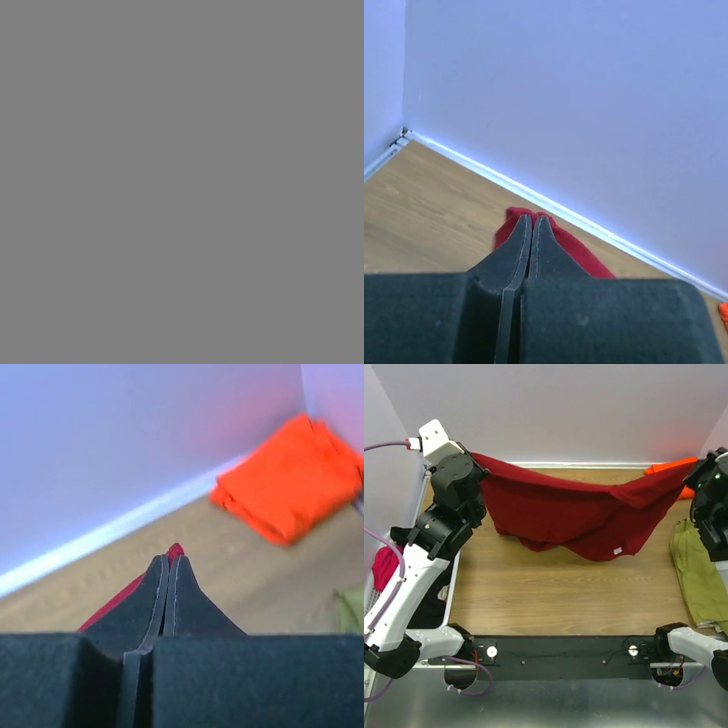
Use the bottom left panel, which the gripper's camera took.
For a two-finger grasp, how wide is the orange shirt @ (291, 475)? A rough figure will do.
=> 21 cm
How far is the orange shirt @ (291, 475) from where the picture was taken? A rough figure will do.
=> 67 cm
